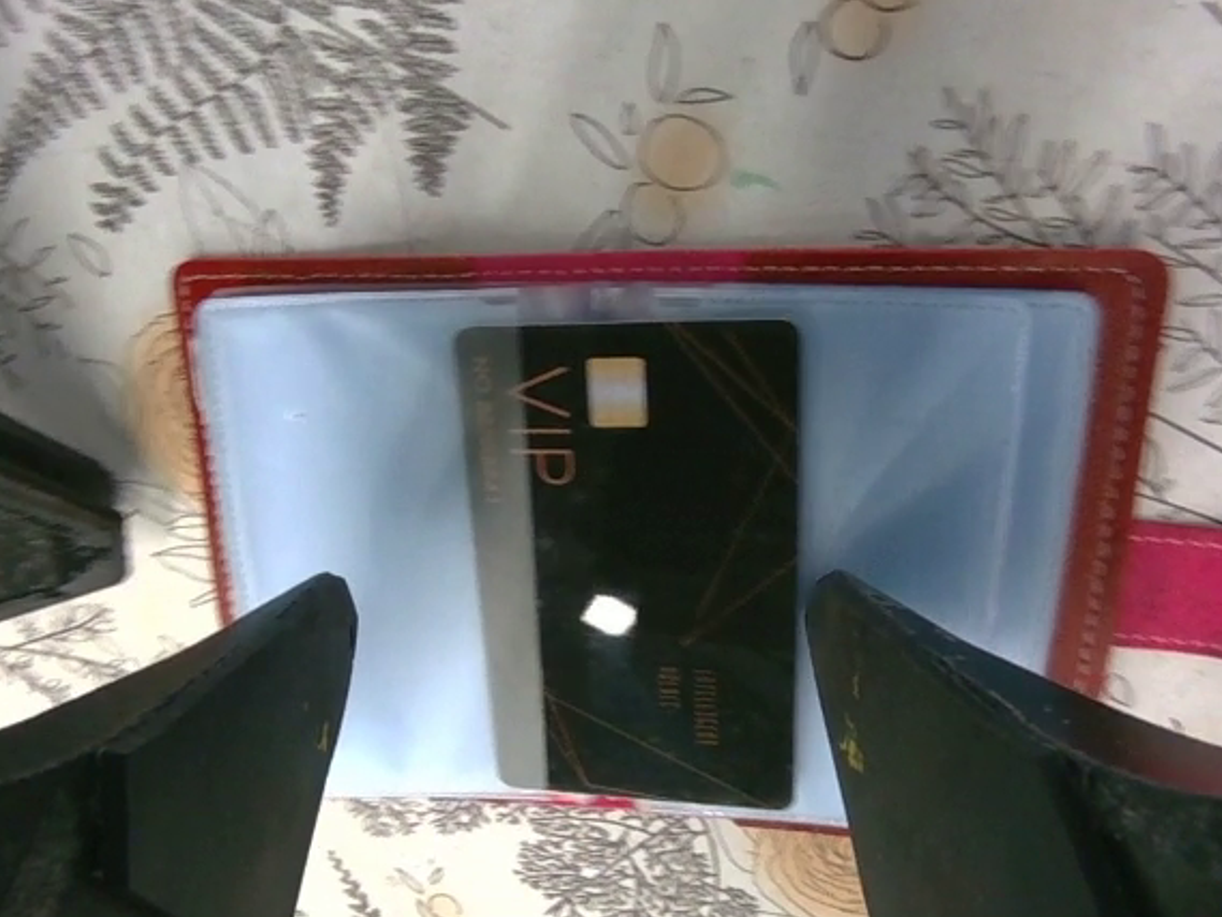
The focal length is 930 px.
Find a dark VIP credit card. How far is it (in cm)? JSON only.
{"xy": [630, 419], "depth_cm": 14.6}
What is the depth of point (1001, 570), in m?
0.14
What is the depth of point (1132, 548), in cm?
14.3
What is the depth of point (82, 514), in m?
0.16
